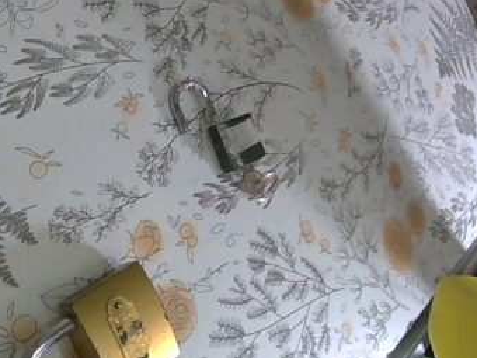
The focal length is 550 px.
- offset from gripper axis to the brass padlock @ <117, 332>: 3 cm left, then 11 cm down.
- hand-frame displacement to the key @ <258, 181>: 5 cm right, then 11 cm down, then 21 cm forward.
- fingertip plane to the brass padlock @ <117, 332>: 10 cm.
